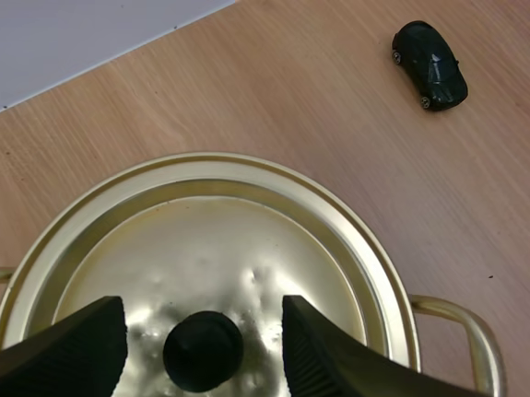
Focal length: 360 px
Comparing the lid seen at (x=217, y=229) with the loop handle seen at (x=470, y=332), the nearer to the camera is the loop handle.
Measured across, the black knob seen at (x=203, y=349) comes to 1.2 inches.
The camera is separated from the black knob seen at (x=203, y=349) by 4.5 inches.
